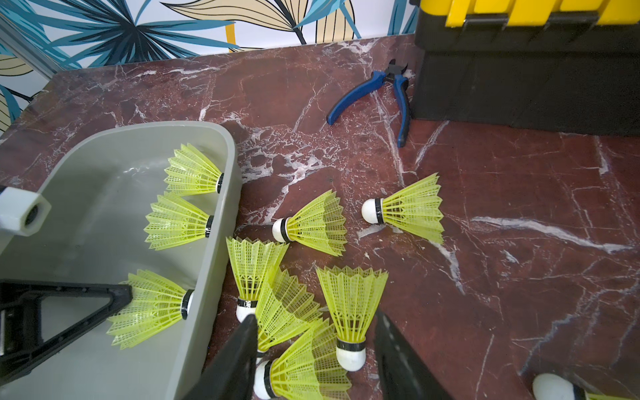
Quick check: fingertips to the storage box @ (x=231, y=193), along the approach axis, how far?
Approximately 165 mm.
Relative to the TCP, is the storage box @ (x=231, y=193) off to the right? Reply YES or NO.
NO.
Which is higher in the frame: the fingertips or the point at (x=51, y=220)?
The point at (x=51, y=220).
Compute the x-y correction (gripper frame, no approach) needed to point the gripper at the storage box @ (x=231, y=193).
Left 96 mm and down 22 mm.
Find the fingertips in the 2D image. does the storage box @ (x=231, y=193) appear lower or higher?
Higher.
